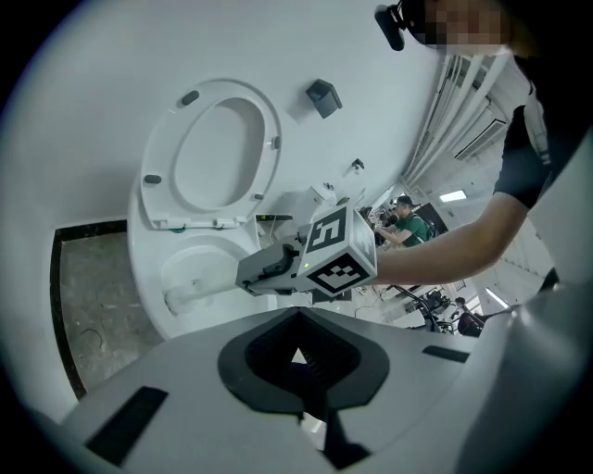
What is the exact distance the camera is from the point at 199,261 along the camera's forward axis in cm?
46.2

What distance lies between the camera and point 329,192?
1.147 meters

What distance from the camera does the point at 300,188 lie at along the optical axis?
1303 millimetres

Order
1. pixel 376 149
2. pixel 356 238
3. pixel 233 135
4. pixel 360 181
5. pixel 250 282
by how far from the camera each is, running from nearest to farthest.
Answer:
1. pixel 356 238
2. pixel 250 282
3. pixel 233 135
4. pixel 376 149
5. pixel 360 181

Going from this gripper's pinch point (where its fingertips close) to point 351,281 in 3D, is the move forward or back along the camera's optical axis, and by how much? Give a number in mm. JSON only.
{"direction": "forward", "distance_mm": 37}

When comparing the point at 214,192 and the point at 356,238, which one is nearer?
the point at 356,238

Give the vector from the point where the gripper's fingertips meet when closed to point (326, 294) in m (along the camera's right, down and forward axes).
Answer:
(0.035, 0.023, 0.070)

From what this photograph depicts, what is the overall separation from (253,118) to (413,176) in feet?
16.171

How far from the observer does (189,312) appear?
352 millimetres

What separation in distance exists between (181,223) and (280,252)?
1.082ft

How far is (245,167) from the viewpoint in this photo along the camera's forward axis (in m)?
0.393

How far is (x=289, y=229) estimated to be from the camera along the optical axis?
1.308 meters

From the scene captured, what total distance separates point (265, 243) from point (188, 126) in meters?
1.070

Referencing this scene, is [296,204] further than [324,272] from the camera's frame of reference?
Yes

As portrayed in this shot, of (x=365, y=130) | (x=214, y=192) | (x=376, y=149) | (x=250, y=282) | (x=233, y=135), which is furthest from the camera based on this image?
(x=376, y=149)

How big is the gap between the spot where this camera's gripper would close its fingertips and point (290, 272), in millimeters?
86

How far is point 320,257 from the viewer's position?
0.133 metres

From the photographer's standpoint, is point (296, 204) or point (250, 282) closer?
point (250, 282)

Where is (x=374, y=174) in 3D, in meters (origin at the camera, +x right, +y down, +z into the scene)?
(1.441, -1.168, 2.215)

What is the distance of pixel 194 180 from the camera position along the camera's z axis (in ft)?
1.002

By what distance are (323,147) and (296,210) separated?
0.558 meters

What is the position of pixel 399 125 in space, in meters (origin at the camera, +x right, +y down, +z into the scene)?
(1.291, -1.403, 1.206)

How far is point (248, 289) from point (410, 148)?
11.982 ft

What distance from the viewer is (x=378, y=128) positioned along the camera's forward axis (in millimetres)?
1088

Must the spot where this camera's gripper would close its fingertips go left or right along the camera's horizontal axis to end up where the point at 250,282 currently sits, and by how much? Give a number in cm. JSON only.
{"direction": "left", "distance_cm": 8.1}

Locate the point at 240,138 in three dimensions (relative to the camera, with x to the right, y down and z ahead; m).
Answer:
(-0.152, -0.280, 0.327)

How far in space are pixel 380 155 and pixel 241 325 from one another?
239.9cm
